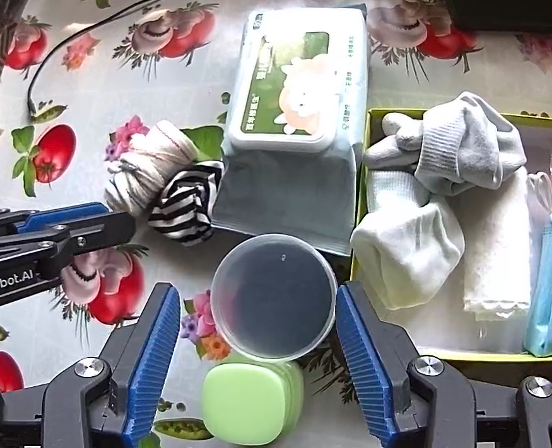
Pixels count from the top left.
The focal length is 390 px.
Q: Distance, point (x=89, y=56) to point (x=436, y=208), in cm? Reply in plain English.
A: roughly 39.8 centimeters
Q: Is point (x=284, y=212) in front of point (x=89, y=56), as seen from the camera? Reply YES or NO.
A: YES
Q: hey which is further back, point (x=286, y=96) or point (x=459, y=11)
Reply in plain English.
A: Probably point (x=459, y=11).
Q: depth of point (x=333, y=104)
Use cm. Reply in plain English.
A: Roughly 21.8 centimeters.
